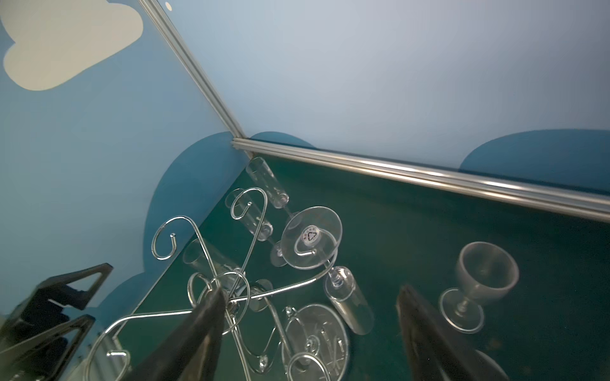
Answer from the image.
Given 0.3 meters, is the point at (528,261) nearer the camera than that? no
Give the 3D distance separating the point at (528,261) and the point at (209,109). 0.97 meters
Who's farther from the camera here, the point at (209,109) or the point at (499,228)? the point at (209,109)
